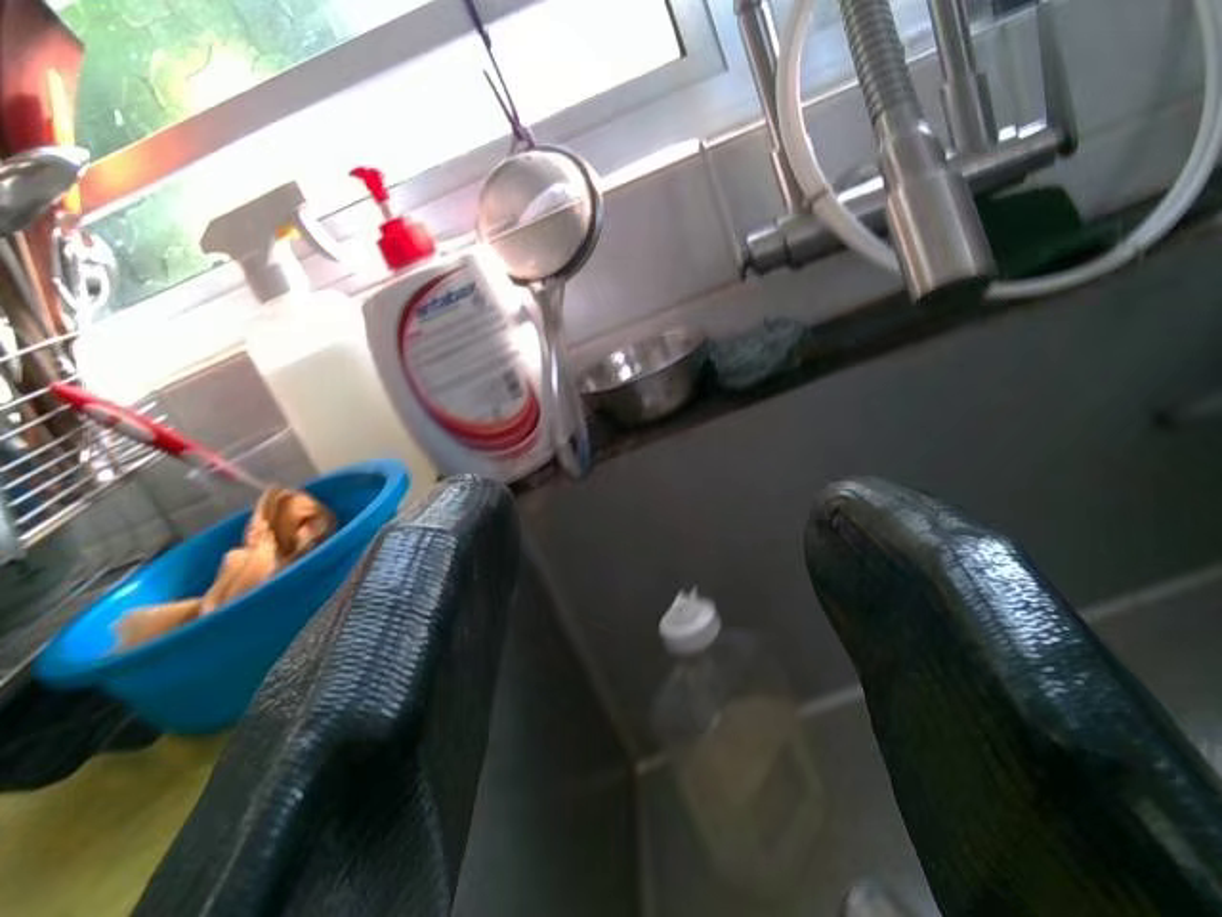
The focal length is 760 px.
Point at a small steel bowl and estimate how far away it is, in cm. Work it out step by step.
Position in the image: (642, 381)
Endpoints: (586, 400), (706, 360)
Apparent span = √((706 − 586)² + (400 − 360)²) = 126 px
Actual span ≈ 7.4 cm
Distance from the camera = focal length × actual span ÷ apparent span = 760 × 7.4 ÷ 126 = 44.6 cm
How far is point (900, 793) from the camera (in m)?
0.082
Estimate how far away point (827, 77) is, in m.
0.440
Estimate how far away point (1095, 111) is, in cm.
43.8
